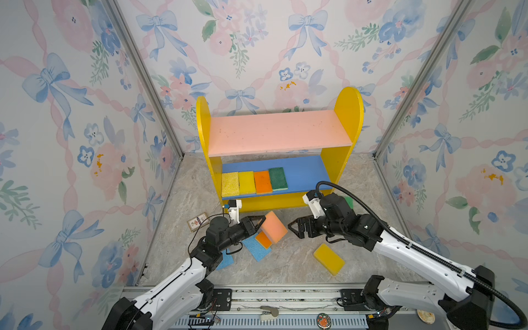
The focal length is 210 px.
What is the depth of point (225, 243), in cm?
66.0
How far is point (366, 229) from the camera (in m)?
0.517
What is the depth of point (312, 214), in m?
0.659
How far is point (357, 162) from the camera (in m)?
1.201
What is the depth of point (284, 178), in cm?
92.3
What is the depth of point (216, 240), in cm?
60.2
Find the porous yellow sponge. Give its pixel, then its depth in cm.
(230, 181), 90.8 cm
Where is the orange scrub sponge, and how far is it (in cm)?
(263, 182), 90.8 cm
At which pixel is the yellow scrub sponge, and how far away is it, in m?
(246, 182), 0.901 m
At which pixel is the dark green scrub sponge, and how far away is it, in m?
(278, 183), 0.898 m
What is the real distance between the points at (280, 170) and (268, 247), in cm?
33.8
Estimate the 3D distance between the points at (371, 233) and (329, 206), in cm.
12.1
